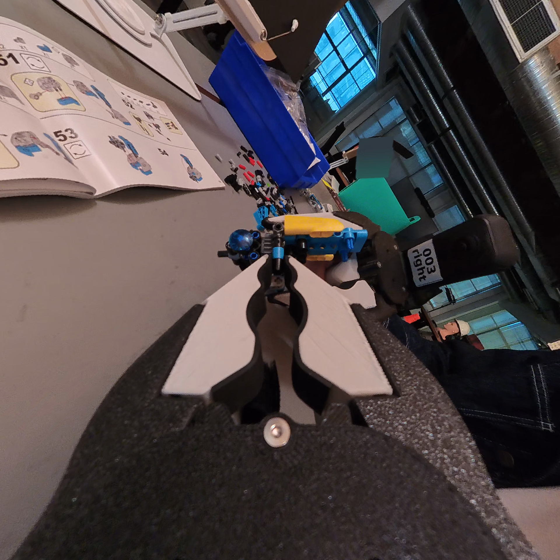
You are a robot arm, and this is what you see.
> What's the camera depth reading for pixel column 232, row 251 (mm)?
Close to 155 millimetres.
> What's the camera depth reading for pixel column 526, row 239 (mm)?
Close to 4082 millimetres.
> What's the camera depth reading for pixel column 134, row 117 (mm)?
Close to 230 millimetres.
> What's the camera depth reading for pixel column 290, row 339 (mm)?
Close to 272 millimetres.
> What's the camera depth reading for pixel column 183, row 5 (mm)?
Close to 2996 millimetres.
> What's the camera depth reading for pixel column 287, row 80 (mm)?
Close to 552 millimetres.
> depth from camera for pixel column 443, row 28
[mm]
That's 3874 millimetres.
